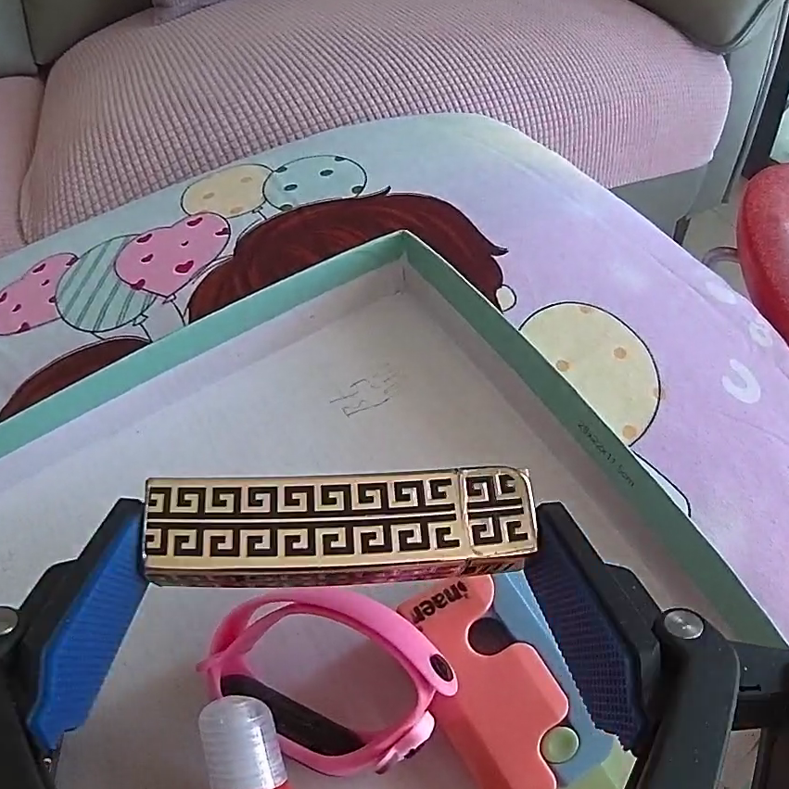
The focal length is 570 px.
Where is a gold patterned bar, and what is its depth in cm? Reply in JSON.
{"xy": [338, 520], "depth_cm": 10.8}
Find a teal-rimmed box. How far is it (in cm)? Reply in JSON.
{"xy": [175, 347], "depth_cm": 20.3}
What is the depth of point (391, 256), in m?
0.22
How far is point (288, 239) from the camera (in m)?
0.28
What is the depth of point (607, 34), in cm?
49.6
